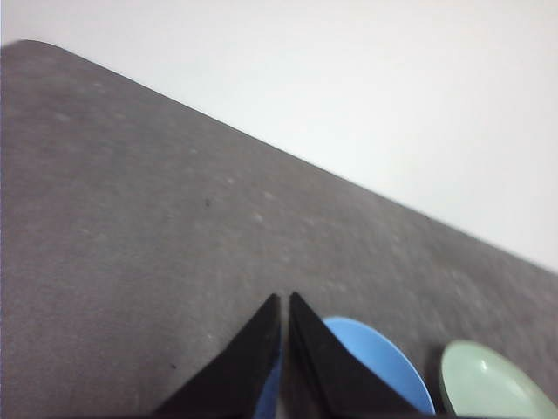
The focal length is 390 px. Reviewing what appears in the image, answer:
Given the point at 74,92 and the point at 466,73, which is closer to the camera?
the point at 74,92

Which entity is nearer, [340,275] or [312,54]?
[340,275]

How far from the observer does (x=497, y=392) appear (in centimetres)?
50.8

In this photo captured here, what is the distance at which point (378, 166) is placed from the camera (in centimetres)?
81.8

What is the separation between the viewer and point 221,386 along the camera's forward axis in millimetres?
75

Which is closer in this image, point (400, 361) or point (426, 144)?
point (400, 361)

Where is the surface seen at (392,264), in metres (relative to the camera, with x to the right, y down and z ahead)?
(0.175, 0.089, 0.647)

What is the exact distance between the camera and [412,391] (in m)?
0.376

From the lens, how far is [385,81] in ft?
2.345

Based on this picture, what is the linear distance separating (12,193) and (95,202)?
74mm

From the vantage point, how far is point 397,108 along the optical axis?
74.7 cm

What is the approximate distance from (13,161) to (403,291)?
524 mm

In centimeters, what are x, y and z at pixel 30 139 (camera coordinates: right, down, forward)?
(-29.0, -8.1, 45.3)

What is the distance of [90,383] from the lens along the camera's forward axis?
286 mm

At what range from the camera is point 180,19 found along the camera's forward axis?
63.0 cm

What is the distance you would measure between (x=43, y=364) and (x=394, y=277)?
48.1cm

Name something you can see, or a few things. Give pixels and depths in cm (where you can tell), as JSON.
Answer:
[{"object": "green plate", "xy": [488, 385], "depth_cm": 51.1}, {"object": "blue bowl", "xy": [375, 363]}, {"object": "desk", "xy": [34, 48], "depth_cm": 61.8}]

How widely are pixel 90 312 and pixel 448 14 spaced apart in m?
0.681
